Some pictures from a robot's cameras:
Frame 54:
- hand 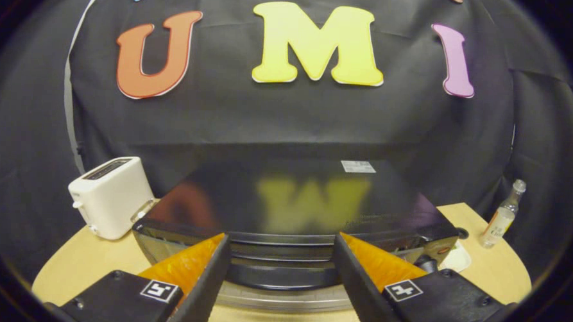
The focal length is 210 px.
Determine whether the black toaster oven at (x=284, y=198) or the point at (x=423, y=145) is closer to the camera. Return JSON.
{"estimate": "black toaster oven at (x=284, y=198)"}
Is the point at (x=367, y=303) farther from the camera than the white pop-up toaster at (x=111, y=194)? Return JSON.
{"estimate": false}
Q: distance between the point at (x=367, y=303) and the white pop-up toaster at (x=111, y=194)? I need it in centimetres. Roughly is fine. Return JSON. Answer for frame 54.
{"estimate_cm": 48}
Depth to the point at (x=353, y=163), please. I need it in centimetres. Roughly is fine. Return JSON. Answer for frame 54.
{"estimate_cm": 32}
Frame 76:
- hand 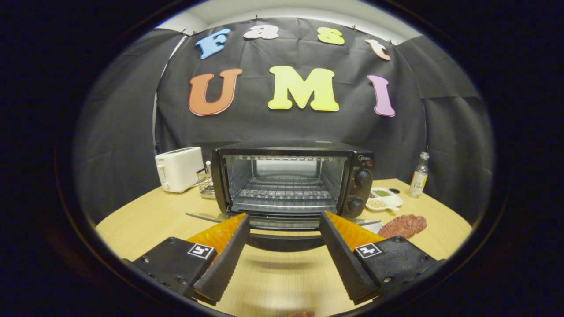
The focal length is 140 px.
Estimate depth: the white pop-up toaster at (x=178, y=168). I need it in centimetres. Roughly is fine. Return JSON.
{"estimate_cm": 39}
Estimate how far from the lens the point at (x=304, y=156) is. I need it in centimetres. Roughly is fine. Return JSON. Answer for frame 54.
{"estimate_cm": 52}
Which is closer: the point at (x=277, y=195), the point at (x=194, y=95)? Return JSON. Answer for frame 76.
{"estimate": "point at (x=277, y=195)"}
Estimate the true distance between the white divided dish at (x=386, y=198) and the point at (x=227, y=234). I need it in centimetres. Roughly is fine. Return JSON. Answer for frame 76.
{"estimate_cm": 46}
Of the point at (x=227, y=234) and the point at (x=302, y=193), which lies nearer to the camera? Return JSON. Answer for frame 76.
{"estimate": "point at (x=227, y=234)"}
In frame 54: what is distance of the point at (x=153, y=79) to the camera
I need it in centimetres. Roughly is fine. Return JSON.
{"estimate_cm": 44}
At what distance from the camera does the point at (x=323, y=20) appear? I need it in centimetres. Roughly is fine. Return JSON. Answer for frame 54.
{"estimate_cm": 41}
